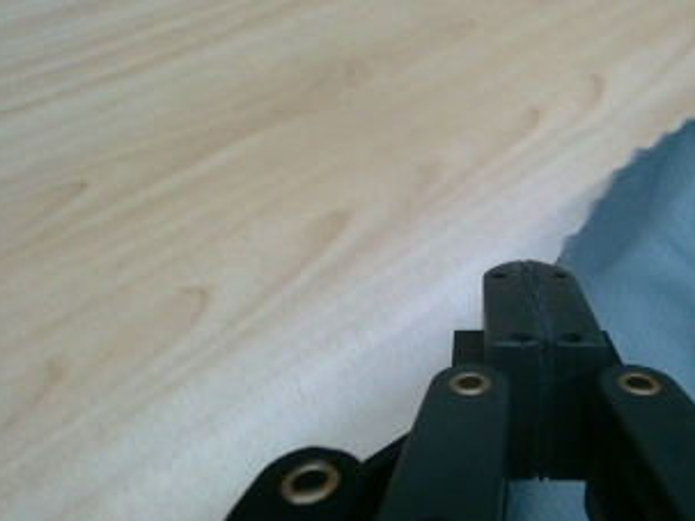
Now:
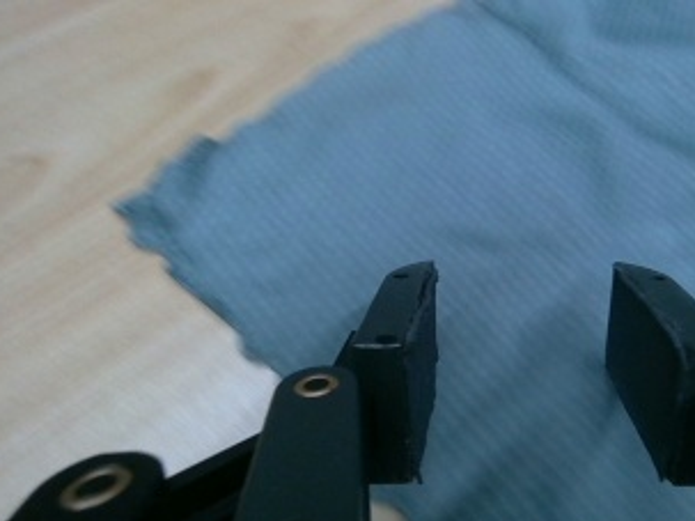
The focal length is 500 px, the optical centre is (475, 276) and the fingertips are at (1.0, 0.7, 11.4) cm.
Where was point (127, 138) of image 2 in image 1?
[276, 275]
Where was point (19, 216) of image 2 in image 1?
[191, 348]
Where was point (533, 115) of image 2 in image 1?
[640, 285]
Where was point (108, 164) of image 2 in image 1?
[260, 300]
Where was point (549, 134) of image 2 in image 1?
[653, 305]
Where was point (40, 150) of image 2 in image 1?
[205, 282]
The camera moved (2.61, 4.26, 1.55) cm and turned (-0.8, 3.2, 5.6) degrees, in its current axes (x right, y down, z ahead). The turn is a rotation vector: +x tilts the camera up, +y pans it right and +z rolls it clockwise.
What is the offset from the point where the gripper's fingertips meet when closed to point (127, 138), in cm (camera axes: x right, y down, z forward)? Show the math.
Match in image 1: (276, 275)
Lens distortion: small
With the camera's turn undone = (276, 275) rotated by (0.8, -3.2, -5.6) degrees = (243, 289)
Disparity in y = 289 - 138 = 151 px
Pixels from centre = 289 - 276 = 13 px
Depth = (focal length * move down - pixels from centre * move ahead) / disparity = (500 * 4.26 - 13 * 1.55) / 151 = (2130 - 20.15) / 151 = 2109.85 / 151 = 14.0 cm
Right of the camera: about -9.9 cm
Down from the camera: about -3.9 cm
From the fingertips = (right, down, depth) - fingertips = (-9.9, -3.9, 14.0) - (1.0, 0.7, 11.4) = (-10.9, -4.6, 2.6) cm
Is that point where the fingertips would close? no
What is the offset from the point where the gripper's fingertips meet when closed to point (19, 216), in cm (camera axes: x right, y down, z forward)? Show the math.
Match in image 1: (191, 348)
Lens distortion: small
With the camera's turn undone = (191, 348) rotated by (0.8, -3.2, -5.6) degrees = (162, 373)
Disparity in y = 373 - 216 = 157 px
Pixels from centre = 373 - 276 = 97 px
Depth = (focal length * move down - pixels from centre * move ahead) / disparity = (500 * 4.26 - 97 * 1.55) / 157 = (2130 - 150.35) / 157 = 1979.65 / 157 = 12.6 cm
Right of the camera = (x - centre x) * depth / focal length = (19 - 475) * 12.6 / 500 = -11.5 cm
Down from the camera = (y - centre y) * depth / focal length = (216 - 276) * 12.6 / 500 = -1.5 cm
From the fingertips = (right, down, depth) - fingertips = (-11.5, -1.5, 12.6) - (1.0, 0.7, 11.4) = (-12.5, -2.2, 1.2) cm
Is that point where the fingertips would close? no
